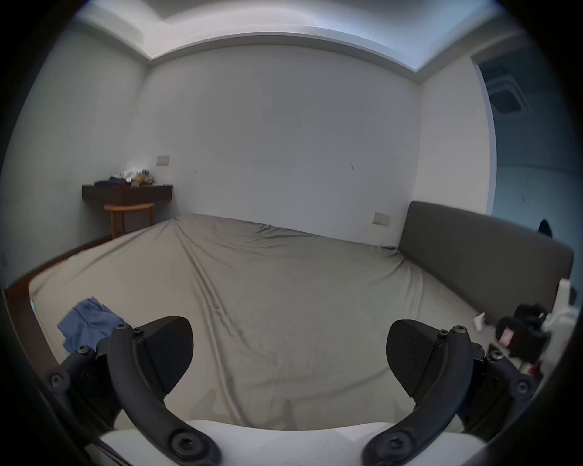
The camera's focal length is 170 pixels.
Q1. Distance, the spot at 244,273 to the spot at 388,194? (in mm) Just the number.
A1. 1394

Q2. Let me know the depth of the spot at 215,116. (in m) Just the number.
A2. 1.241

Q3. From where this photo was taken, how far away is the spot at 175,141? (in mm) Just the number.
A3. 1290

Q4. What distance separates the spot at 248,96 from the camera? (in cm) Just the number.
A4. 119.9

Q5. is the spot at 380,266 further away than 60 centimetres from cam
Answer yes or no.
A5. yes

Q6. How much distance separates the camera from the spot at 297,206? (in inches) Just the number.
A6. 56.7

